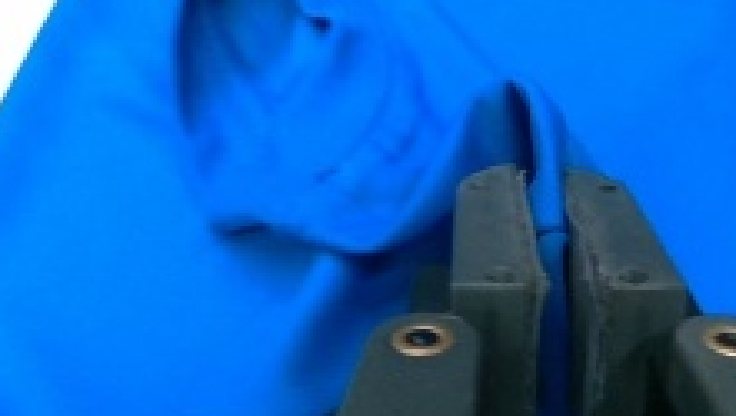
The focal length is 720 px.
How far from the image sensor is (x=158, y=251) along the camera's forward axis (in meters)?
0.137

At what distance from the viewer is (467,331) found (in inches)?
2.87

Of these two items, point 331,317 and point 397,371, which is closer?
point 397,371

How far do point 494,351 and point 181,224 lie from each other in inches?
3.11

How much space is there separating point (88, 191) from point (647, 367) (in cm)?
11.5

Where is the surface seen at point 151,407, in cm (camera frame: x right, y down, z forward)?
(-3.2, 3.0, 11.4)

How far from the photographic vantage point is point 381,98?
152 mm

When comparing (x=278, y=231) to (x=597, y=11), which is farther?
(x=597, y=11)

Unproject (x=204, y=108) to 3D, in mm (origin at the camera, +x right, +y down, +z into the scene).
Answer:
(-34, -21, 160)

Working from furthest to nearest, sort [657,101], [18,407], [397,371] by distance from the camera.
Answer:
[657,101] → [18,407] → [397,371]

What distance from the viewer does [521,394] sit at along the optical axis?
0.258 ft

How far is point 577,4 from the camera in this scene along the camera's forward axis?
16.4cm

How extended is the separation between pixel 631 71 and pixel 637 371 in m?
0.096

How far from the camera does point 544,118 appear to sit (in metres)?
0.125

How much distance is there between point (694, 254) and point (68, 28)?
0.149 meters

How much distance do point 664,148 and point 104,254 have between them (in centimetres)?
10.9

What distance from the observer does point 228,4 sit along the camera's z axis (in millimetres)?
177

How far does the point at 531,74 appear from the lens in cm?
15.7

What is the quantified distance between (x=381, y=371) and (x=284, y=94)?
103mm

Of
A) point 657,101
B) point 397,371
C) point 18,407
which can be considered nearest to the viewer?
point 397,371

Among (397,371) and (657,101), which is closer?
(397,371)

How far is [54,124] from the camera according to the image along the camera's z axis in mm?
166

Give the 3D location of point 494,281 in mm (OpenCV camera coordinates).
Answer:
(14, 8, 78)
